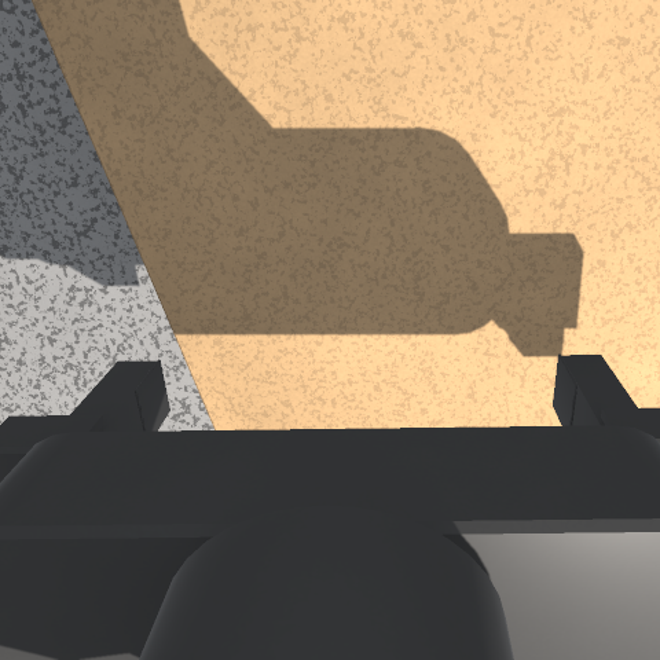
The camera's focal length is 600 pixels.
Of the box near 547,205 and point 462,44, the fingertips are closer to the box near 547,205.
